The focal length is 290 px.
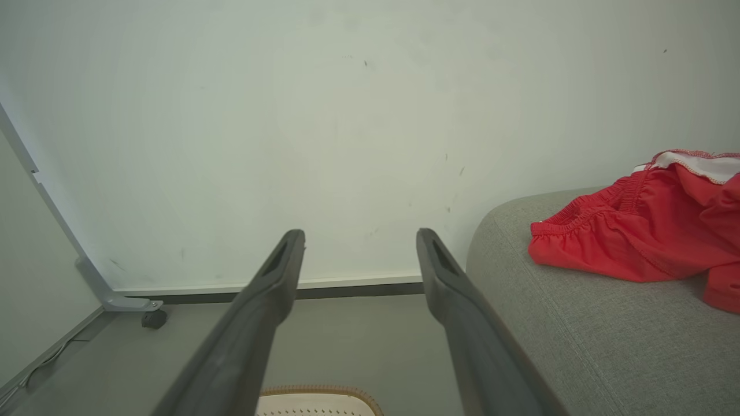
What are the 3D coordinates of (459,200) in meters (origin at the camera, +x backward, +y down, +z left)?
(-0.649, -0.072, -0.207)

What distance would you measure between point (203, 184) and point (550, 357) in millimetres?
775

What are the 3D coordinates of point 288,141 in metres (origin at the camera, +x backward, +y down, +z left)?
(-0.623, -0.201, 0.185)

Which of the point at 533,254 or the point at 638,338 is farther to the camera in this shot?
the point at 533,254

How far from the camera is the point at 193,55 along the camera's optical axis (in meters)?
0.554

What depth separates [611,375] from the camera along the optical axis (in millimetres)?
225

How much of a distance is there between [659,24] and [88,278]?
146.5 cm

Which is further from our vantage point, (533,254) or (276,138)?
(276,138)

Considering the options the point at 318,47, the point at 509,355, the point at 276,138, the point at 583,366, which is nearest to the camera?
the point at 509,355

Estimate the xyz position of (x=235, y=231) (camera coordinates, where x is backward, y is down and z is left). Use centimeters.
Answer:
(-75.1, 0.1, 36.8)

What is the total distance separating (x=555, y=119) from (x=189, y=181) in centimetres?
84.7

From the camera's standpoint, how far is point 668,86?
492 millimetres

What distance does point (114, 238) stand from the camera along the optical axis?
802mm

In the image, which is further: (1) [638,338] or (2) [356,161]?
(2) [356,161]

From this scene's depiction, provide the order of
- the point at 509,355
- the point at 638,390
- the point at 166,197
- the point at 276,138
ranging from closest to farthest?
the point at 509,355 → the point at 638,390 → the point at 276,138 → the point at 166,197

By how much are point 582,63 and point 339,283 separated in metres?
0.727

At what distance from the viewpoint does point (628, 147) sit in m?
0.554

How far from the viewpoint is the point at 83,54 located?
565mm

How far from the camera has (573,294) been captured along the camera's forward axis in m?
0.294

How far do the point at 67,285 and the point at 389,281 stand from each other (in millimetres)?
896

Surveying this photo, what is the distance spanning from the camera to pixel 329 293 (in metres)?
0.824

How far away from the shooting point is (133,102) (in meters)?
0.610

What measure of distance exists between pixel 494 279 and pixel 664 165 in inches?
9.54
